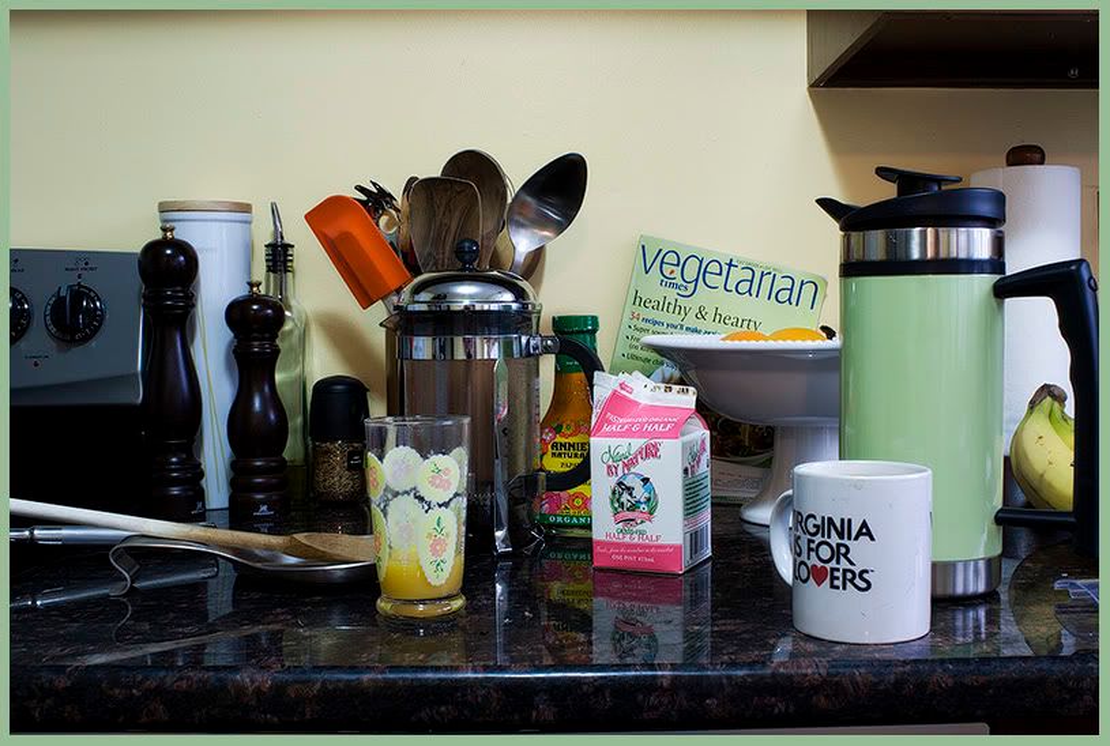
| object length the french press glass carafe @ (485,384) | 0.22 m |
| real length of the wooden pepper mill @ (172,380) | 0.23 m |
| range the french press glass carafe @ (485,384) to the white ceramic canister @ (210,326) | 0.31 m |
